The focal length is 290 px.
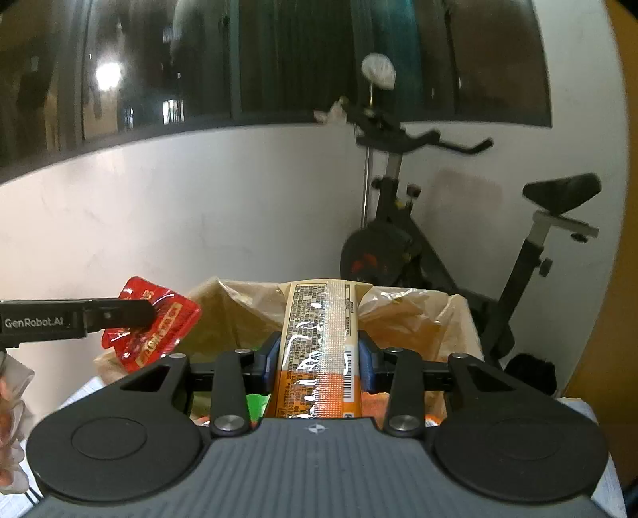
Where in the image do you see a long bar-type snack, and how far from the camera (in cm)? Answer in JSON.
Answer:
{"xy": [319, 339], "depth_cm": 11.7}

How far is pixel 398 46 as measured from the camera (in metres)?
1.268

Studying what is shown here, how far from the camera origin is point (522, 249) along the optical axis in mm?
661

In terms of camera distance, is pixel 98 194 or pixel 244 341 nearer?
pixel 244 341

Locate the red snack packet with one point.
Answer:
(151, 322)

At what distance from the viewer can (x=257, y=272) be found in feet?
4.024

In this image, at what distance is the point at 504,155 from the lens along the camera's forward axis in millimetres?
853

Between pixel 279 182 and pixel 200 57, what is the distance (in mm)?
685

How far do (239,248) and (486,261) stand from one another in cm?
98.0

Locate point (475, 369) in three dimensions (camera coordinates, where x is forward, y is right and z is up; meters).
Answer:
(0.077, 0.048, -0.033)

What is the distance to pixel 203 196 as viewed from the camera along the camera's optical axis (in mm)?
1018

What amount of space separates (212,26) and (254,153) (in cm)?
68.6

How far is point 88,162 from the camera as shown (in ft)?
2.423

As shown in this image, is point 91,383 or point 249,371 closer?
point 249,371

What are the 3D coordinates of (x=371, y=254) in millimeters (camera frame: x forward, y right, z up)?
(1166, 216, 31)

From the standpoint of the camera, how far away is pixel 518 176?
2.726 feet

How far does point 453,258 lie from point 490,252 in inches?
7.48

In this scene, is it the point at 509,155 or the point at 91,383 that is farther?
the point at 509,155

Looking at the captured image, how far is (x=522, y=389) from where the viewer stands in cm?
5.8
